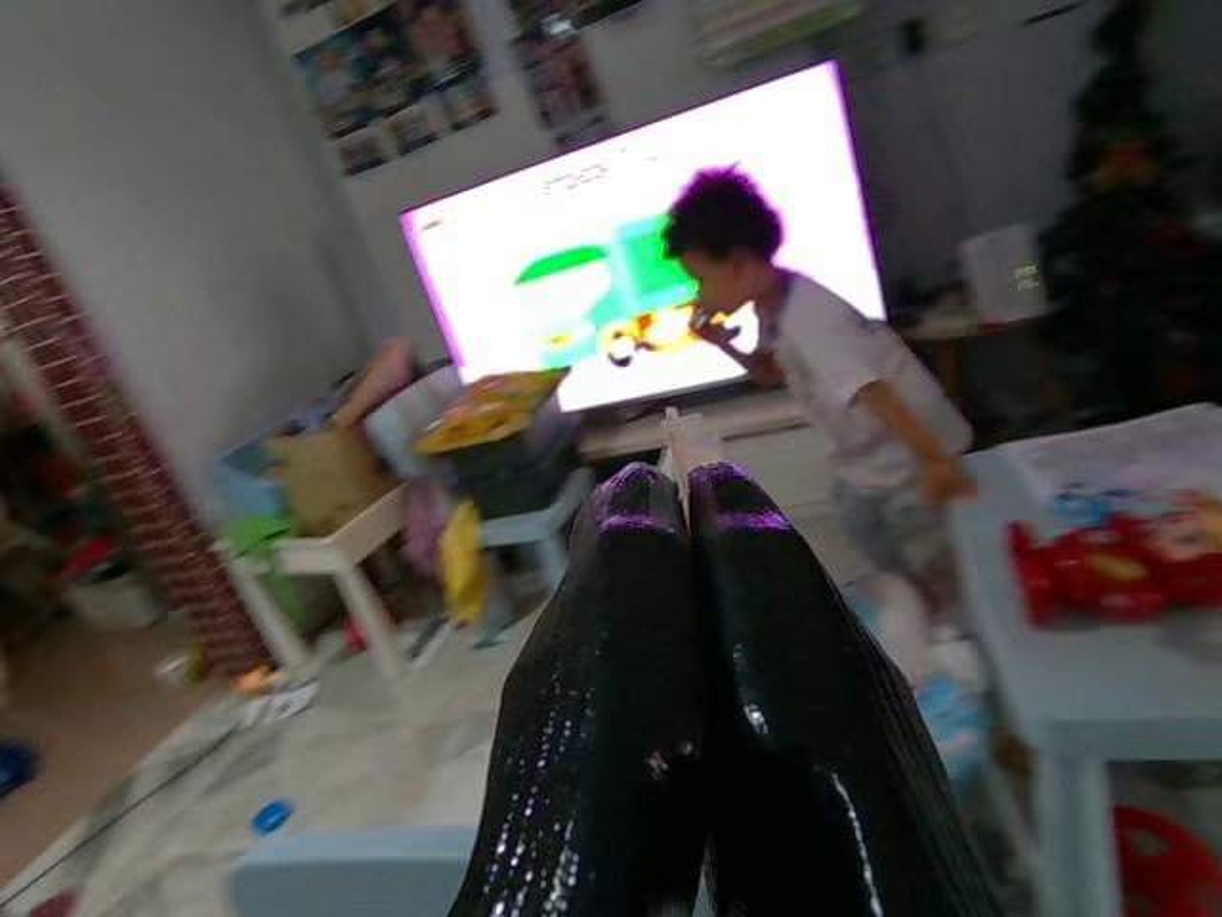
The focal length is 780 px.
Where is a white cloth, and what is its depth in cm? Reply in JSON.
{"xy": [833, 352], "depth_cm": 104.9}
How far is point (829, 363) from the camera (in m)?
1.050
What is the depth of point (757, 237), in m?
1.079
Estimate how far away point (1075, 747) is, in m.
0.621
